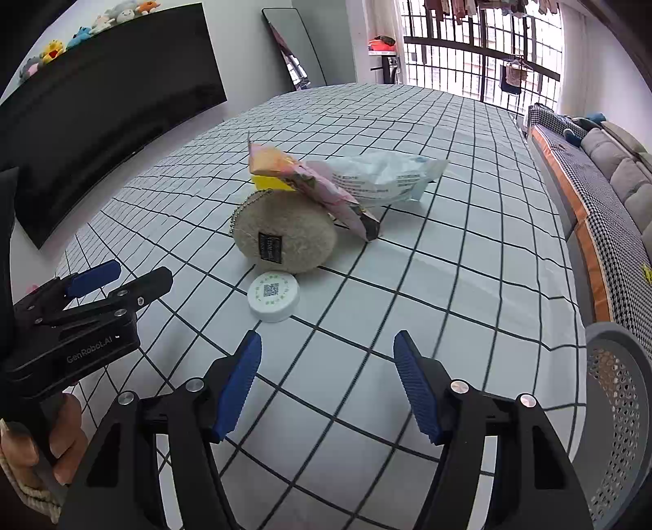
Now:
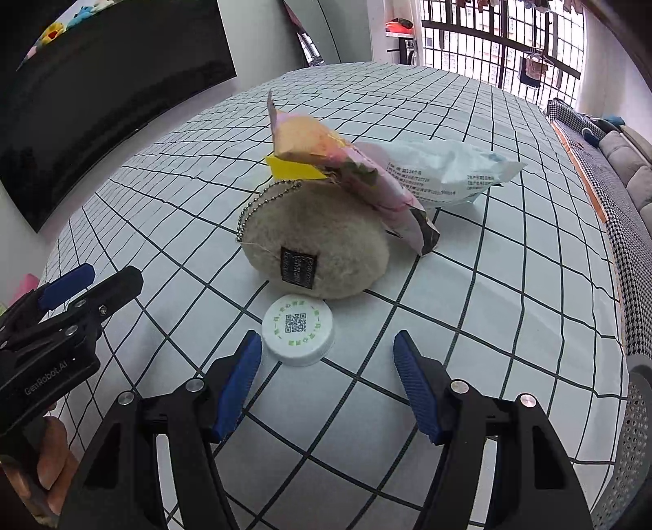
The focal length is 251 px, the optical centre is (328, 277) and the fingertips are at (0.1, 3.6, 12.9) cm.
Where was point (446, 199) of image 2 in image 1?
[381, 196]
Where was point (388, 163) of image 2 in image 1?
[332, 173]
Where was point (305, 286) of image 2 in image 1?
[276, 261]
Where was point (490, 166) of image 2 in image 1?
[418, 167]
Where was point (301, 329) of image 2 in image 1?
[274, 293]
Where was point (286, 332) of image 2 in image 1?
[264, 296]
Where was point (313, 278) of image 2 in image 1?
[281, 253]
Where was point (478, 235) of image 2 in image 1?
[420, 225]
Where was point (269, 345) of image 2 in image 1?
[251, 305]
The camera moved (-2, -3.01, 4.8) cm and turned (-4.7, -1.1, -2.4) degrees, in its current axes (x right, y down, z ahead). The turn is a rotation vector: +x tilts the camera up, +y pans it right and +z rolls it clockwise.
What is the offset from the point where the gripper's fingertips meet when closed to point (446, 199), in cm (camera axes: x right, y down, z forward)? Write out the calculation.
Same point in image 1: (381, 196)
Lens distortion: too large to triangulate
Estimated depth ≈ 12.6 cm
Right of the camera ≈ 6.7 cm
Down from the camera ≈ -4.4 cm
From the fingertips = (right, down, depth) - fingertips = (6.7, -4.4, 12.6) - (0.1, 3.6, 12.9) = (6.6, -8.0, -0.3) cm
If I closed now, would that point be between the fingertips? no
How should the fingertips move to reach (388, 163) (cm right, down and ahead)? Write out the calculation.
Same point in image 1: (332, 173)
Lens distortion: too large to triangulate
Estimated depth ≈ 11.0 cm
Right of the camera ≈ 3.0 cm
Down from the camera ≈ -5.5 cm
From the fingertips = (right, down, depth) - fingertips = (3.0, -5.5, 11.0) - (0.1, 3.6, 12.9) = (2.9, -9.1, -1.9) cm
If I closed now, would that point be between the fingertips? no
